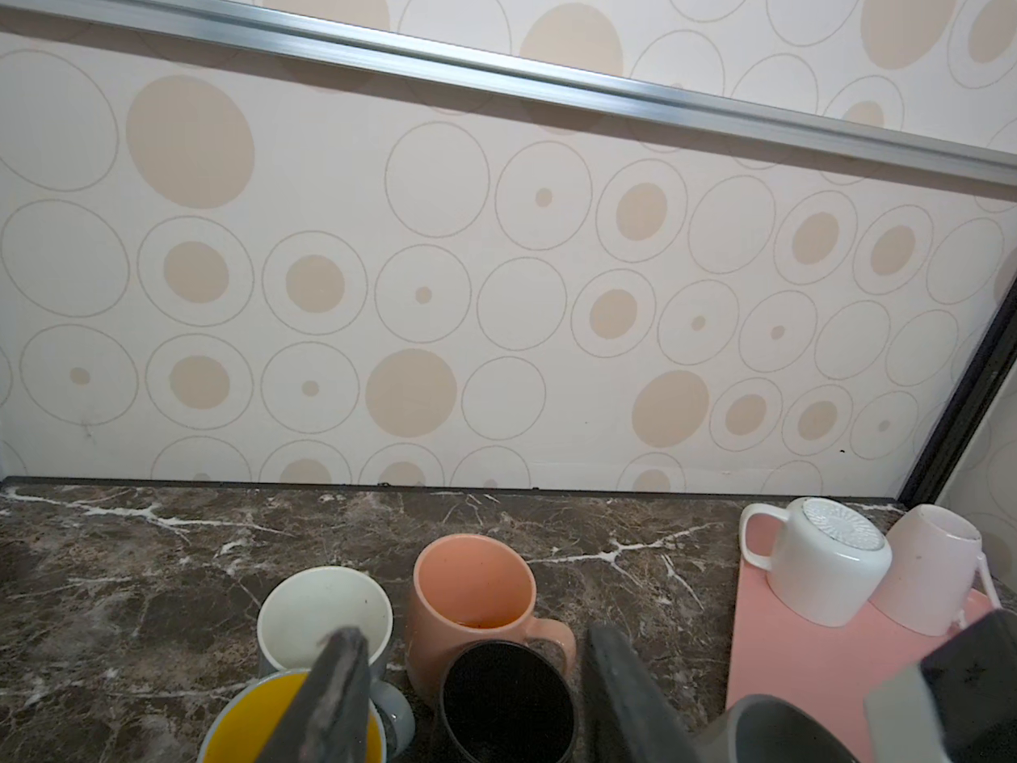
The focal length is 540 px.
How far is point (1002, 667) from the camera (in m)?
0.122
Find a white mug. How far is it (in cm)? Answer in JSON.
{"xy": [829, 561], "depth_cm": 51.1}
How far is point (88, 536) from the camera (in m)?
0.492
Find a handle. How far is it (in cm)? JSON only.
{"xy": [758, 561], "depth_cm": 57.7}
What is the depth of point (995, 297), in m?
0.710
